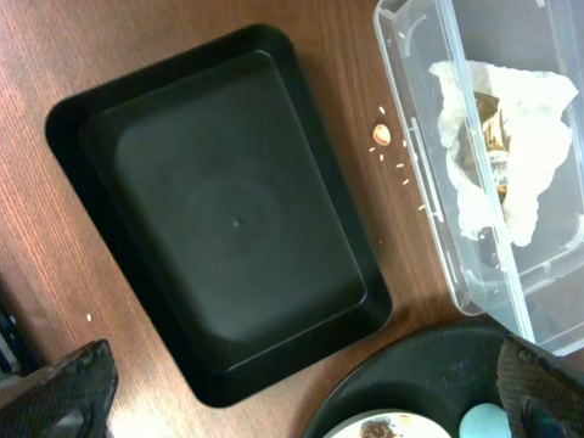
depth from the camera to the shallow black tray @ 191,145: 12.9 inches
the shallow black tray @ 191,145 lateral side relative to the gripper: left
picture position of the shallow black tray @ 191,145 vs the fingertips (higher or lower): higher
